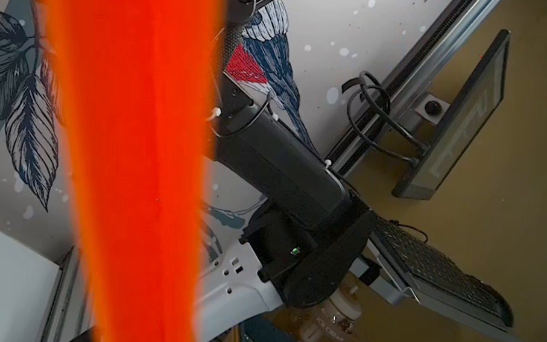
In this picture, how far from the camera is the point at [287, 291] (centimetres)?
43
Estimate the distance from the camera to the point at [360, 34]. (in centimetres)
70
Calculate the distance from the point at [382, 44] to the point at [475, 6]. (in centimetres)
13
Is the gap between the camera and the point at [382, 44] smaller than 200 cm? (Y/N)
Y
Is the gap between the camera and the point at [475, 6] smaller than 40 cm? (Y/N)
N
